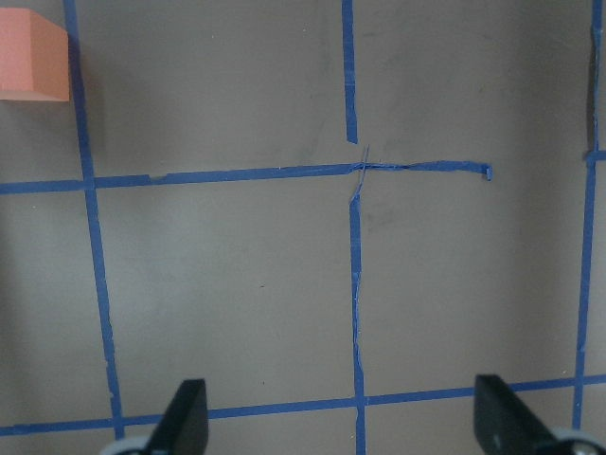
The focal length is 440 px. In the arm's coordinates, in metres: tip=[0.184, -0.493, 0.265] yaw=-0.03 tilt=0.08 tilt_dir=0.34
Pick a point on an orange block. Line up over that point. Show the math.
Orange block: at (32, 43)
Spot straight below the gripper: (300, 267)
Offset right in the picture ≈ -0.204 m
Offset up in the picture ≈ 0.190 m
Picture right, in the arm's axes = (cos(yaw), sin(yaw)) = (cos(-0.03), sin(-0.03)) = (1.000, -0.030)
Picture up, in the arm's axes = (-sin(yaw), cos(yaw)) = (0.030, 1.000)
Move = offset right × picture right + offset up × picture up = -0.204 × (1.000, -0.030) + 0.190 × (0.030, 1.000) = (-0.198, 0.196) m
Target = tip + move = (0.184, -0.493) + (-0.198, 0.196) = (-0.014, -0.297) m
Length of the move = √((-0.198)² + 0.196²) = 0.279 m
Lined up to begin with (within 0.02 m)? 0.279 ≥ 0.02, so no
